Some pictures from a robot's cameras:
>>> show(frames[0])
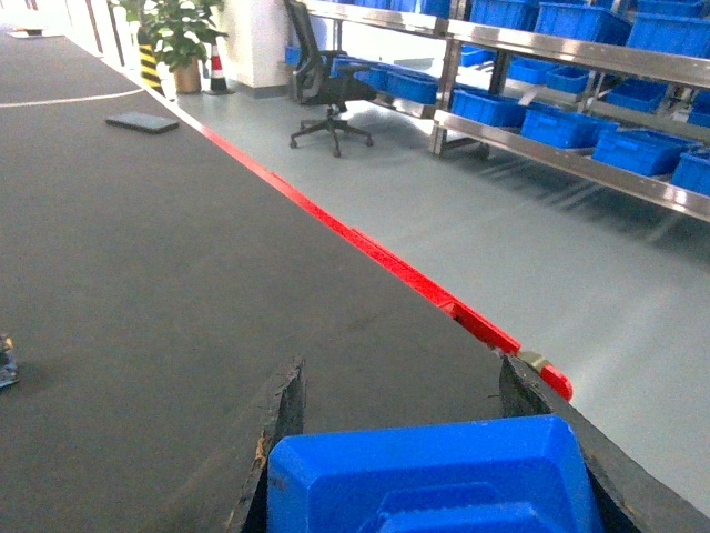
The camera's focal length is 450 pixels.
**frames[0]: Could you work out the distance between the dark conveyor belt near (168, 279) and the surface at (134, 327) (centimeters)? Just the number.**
10

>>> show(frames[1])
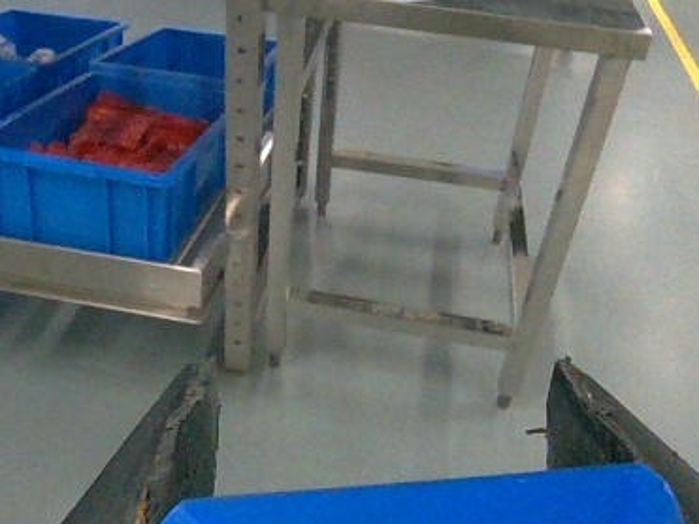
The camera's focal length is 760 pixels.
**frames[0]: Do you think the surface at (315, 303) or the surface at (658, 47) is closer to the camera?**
surface at (315, 303)

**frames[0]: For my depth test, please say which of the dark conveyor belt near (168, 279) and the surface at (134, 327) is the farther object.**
dark conveyor belt near (168, 279)

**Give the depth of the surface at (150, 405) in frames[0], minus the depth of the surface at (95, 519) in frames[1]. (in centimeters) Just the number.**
35

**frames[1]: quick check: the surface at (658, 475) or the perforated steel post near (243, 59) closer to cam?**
surface at (658, 475)

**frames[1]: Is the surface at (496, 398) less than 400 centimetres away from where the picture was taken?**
Yes

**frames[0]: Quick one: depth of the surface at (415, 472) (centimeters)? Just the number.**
6

